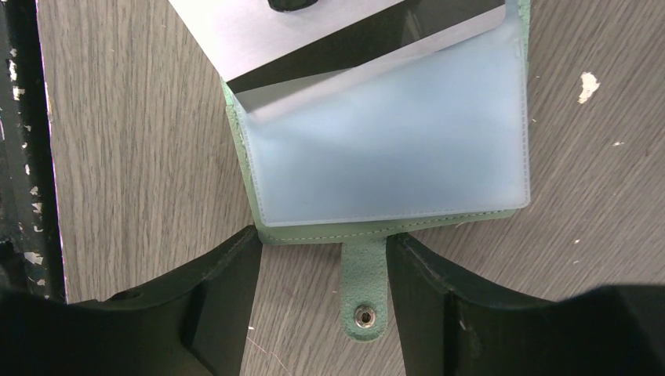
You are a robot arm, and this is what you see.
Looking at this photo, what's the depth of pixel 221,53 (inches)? approx. 4.1 inches
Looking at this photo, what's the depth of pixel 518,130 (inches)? approx. 4.4 inches
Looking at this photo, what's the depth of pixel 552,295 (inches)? approx. 6.4 inches
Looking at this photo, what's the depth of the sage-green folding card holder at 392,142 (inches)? approx. 4.5 inches
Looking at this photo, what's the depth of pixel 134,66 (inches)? approx. 4.8 inches
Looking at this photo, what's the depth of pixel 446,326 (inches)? approx. 2.9 inches
